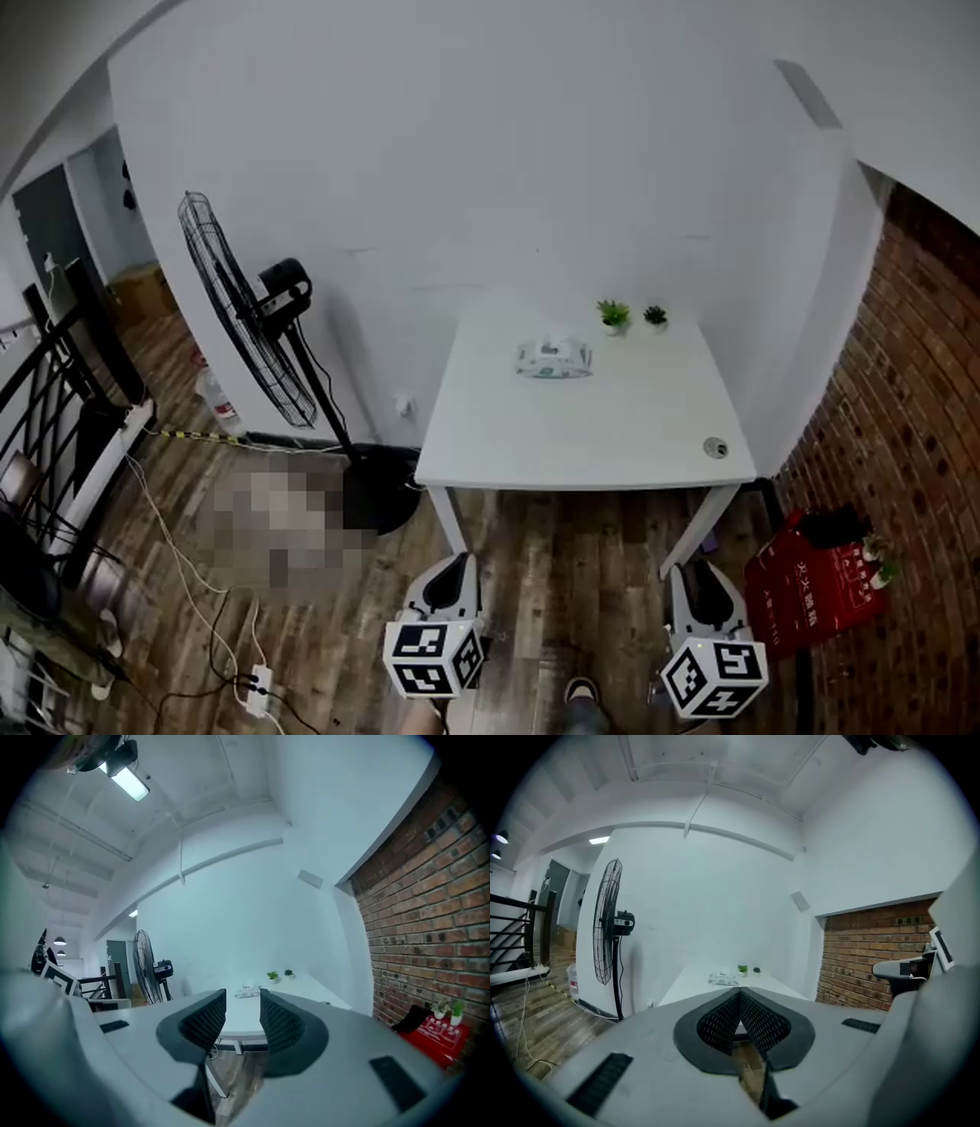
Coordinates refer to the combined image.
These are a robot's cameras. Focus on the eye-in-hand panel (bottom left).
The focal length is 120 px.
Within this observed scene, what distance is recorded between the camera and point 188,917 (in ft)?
3.810

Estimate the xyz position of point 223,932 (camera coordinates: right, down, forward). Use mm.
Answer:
(-200, 3, 1058)

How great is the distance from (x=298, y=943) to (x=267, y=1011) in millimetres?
922

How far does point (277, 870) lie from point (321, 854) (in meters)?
0.424

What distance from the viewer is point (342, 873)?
2.042 feet

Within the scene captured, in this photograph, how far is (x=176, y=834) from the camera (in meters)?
1.349

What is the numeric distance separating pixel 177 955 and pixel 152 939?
50.2 centimetres

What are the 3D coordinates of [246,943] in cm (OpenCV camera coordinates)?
(1.8, 8.9, 100.1)

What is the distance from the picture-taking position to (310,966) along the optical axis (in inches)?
33.94

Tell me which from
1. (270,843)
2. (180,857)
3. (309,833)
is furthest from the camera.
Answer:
(180,857)

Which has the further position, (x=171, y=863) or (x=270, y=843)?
(x=171, y=863)

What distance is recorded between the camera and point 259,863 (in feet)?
3.502

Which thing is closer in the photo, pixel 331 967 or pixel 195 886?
pixel 331 967

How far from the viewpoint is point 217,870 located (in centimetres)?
115.5

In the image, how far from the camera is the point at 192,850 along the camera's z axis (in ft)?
3.977

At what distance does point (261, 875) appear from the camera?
104.9 cm

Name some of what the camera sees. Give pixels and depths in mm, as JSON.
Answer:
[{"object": "pack", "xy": [247, 991], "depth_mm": 718}]

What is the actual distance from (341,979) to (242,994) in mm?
837
